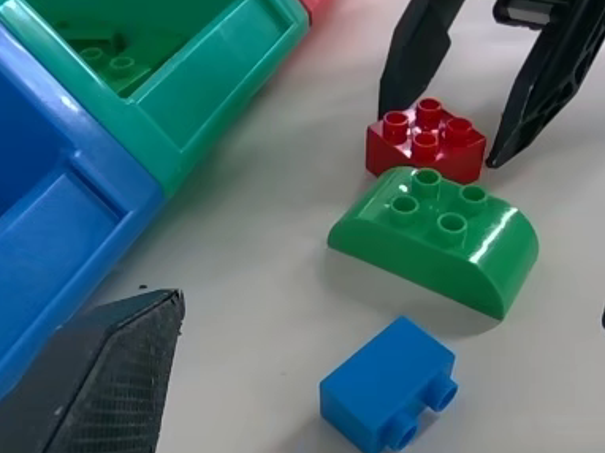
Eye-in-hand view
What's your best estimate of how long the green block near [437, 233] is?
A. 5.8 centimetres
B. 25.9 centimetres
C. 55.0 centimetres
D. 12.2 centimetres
A
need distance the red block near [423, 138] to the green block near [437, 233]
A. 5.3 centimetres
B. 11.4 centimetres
A
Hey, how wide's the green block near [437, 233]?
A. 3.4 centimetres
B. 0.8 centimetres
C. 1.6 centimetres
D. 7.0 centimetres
A
